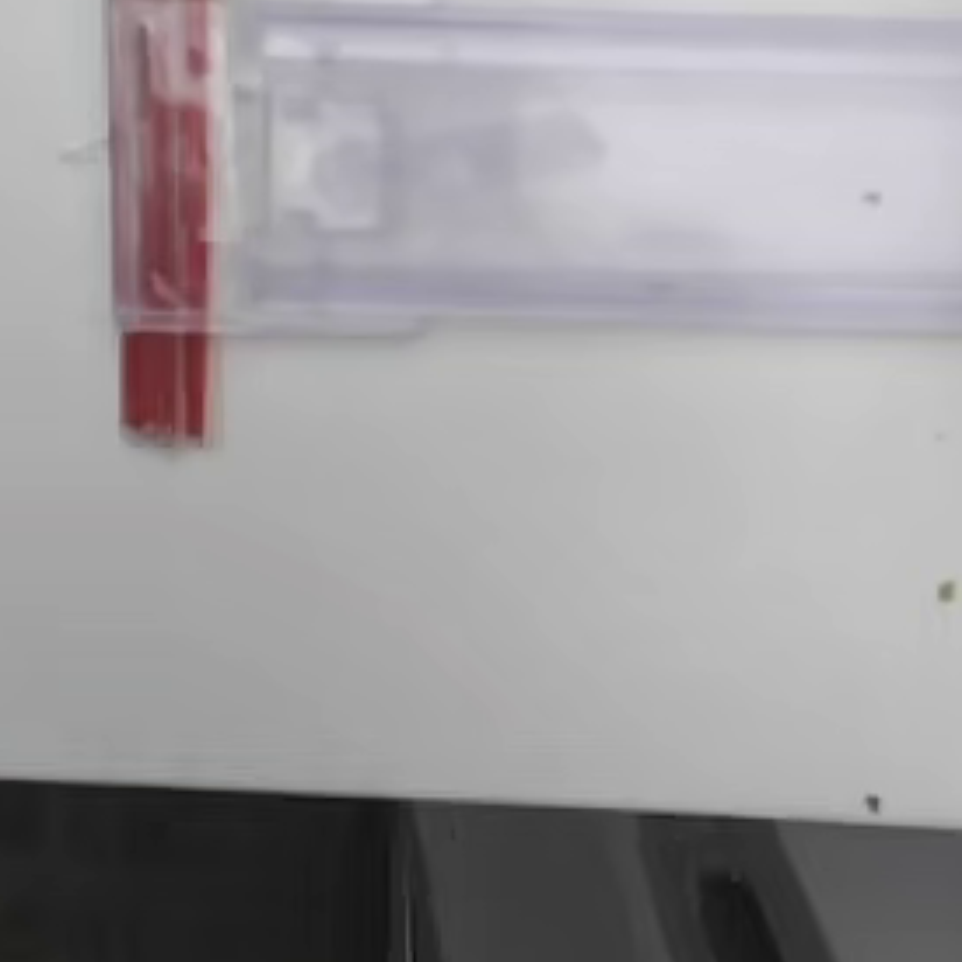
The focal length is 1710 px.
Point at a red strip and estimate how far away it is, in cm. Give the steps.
Location: (162, 131)
Edge pixels: (110, 139), (215, 139)
Span in the image = 215 − 110 = 105 px
Real span ≈ 1.2 cm
Depth = focal length × real span ÷ span in the image = 1710 × 1.2 ÷ 105 = 19.5 cm
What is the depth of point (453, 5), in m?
0.195
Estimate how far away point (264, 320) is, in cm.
20.7
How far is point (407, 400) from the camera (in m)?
0.210
